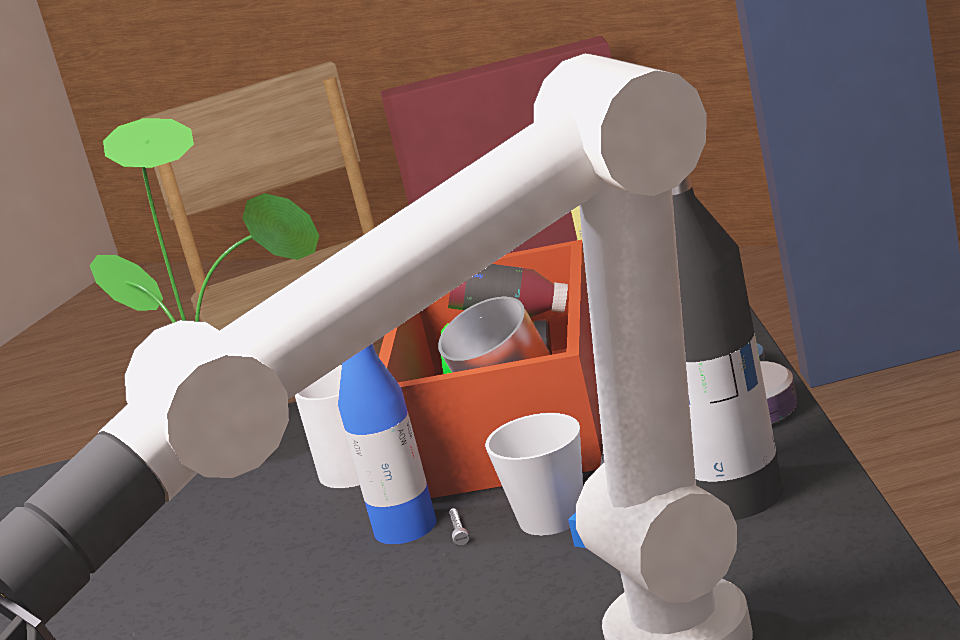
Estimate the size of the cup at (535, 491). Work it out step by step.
True size ≈ 11.1 cm
Opposite edges: (531, 415), (538, 534)
Size in pixels = √((538 - 531)² + (534 - 415)²) = 119 px
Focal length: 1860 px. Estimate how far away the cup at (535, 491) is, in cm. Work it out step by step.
Depth = focal length · true size / size in pixels = 1860 · 11.1 / 119 = 173.5 cm
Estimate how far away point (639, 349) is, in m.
1.334
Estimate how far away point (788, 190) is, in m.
3.742
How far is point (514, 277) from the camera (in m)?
1.885
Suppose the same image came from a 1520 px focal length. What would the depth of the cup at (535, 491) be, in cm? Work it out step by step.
Depth = focal length · true size / size in pixels = 1520 · 11.1 / 119 = 141.8 cm
